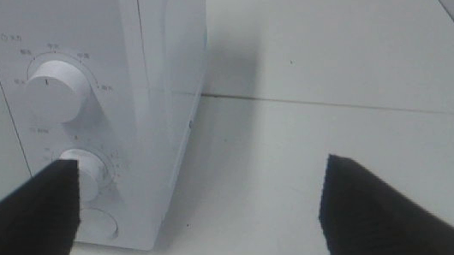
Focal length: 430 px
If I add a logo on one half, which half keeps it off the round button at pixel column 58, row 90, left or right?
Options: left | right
right
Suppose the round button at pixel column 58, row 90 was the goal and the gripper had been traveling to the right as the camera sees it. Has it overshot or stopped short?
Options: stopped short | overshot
overshot
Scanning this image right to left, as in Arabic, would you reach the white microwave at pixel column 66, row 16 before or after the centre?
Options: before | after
after
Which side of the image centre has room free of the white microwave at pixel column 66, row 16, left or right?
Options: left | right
right
